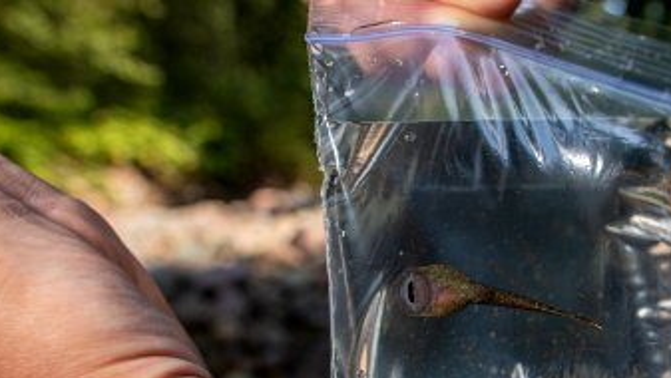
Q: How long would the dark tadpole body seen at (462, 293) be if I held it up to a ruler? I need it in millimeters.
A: 46
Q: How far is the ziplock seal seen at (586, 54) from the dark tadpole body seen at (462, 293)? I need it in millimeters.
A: 75
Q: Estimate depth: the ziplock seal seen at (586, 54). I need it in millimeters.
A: 331
